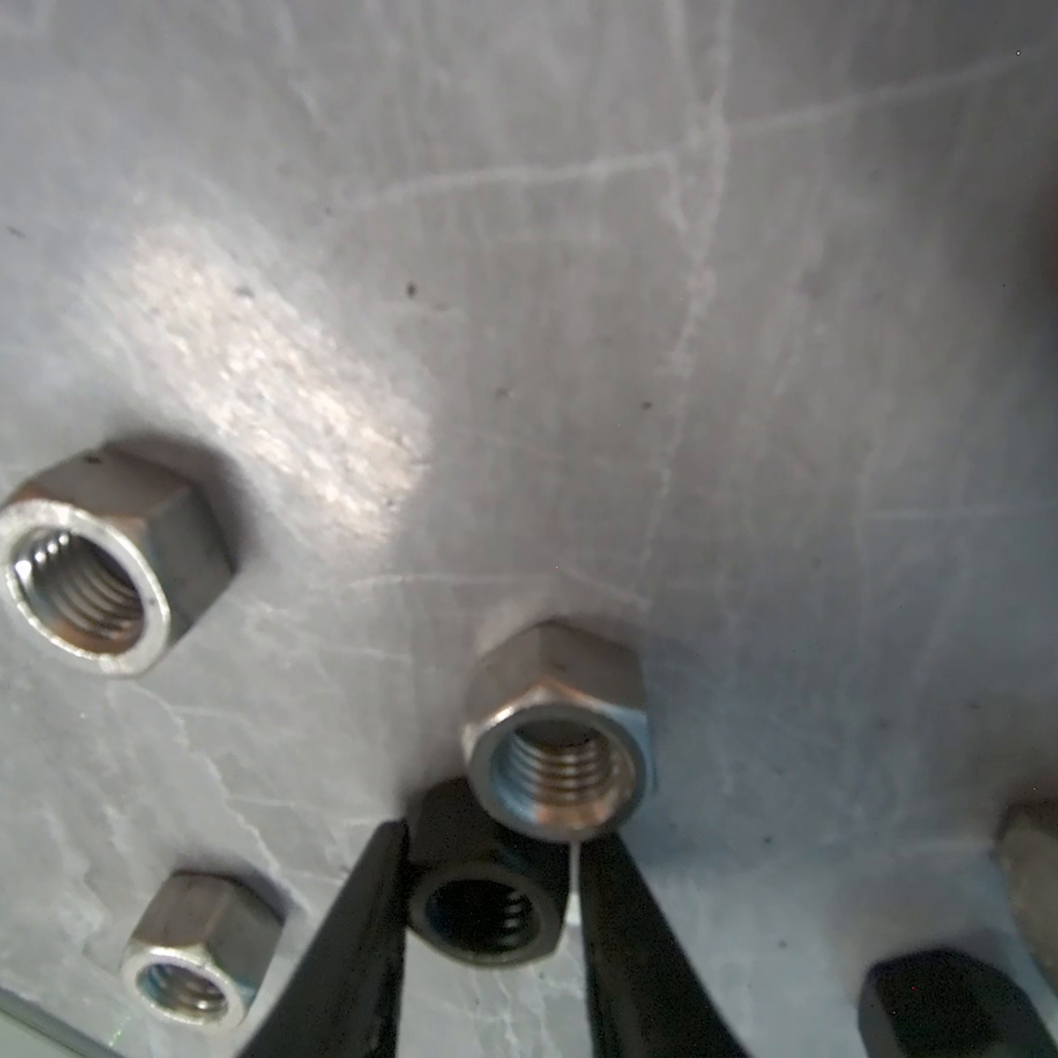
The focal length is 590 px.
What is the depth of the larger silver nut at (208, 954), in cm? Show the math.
True size ~ 2.3 cm
Edge pixels: (138, 924), (262, 977)
Size in the image = sqrt((262 - 138)**2 + (977 - 924)**2) = 135 px
Depth = focal length * true size / size in the image = 590 * 2.3 / 135 = 10.1 cm
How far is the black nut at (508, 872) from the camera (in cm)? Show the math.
True size ~ 2.2 cm
Edge pixels: (413, 871), (568, 873)
Size in the image = sqrt((568 - 413)**2 + (873 - 871)**2) = 155 px
Depth = focal length * true size / size in the image = 590 * 2.2 / 155 = 8.4 cm
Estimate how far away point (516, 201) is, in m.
0.060
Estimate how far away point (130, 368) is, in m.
0.072
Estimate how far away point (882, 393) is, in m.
0.063
